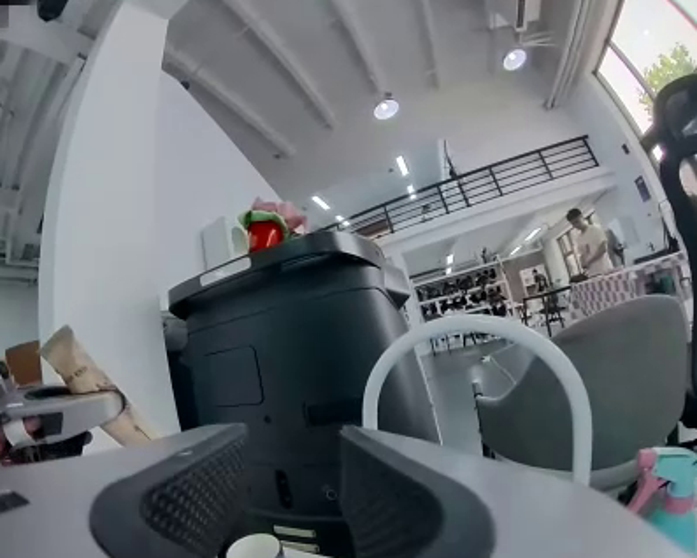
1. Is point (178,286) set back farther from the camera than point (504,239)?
no
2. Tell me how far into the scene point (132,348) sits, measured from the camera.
0.4 m
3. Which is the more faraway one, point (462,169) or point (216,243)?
point (462,169)
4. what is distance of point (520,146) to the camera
5.1 m
